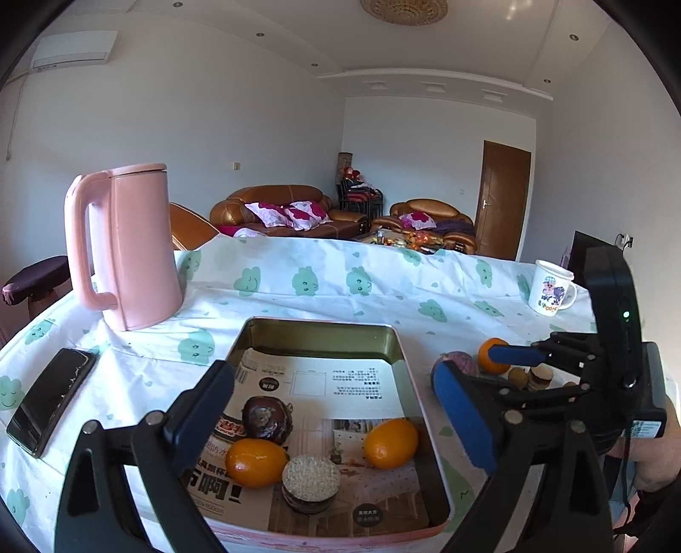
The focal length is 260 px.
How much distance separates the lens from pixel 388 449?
14.3 centimetres

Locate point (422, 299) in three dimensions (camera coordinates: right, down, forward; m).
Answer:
(0.152, 0.015, 0.428)

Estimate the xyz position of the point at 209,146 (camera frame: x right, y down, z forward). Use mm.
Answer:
(-1283, -1501, 2166)

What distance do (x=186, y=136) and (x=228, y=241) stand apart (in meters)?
2.366

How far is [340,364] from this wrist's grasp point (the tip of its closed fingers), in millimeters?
138

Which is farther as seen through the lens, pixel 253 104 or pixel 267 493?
pixel 253 104

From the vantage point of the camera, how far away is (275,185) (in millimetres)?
2979

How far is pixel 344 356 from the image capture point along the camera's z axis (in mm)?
271

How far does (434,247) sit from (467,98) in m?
3.121

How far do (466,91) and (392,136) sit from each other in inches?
63.29

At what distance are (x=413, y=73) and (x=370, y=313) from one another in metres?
4.054

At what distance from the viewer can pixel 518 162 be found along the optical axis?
3.114 meters

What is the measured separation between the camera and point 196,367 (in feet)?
0.754

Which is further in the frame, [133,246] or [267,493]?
[133,246]

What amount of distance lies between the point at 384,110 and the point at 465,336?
16.042ft

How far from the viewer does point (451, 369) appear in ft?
0.340

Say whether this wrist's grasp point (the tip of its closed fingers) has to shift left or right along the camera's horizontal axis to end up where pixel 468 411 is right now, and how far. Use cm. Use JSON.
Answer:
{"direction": "right", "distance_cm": 5.0}

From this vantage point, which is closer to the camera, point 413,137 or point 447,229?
point 447,229

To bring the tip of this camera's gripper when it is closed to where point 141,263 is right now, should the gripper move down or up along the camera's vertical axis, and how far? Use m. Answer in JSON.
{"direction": "up", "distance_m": 0.070}

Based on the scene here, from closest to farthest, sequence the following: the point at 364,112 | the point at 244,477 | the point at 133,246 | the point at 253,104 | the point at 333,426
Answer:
1. the point at 244,477
2. the point at 333,426
3. the point at 133,246
4. the point at 253,104
5. the point at 364,112

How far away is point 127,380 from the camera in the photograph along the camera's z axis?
0.184m

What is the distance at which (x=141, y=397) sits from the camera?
173mm

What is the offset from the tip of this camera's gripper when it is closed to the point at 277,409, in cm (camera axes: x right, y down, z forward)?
(-3.9, 4.8, 3.7)

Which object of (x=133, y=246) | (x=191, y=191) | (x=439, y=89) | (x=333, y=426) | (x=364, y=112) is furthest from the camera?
(x=364, y=112)

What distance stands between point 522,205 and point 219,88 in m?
4.639

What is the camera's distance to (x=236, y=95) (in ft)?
7.135

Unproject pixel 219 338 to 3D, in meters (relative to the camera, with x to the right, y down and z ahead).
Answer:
(-0.131, 0.055, 0.278)
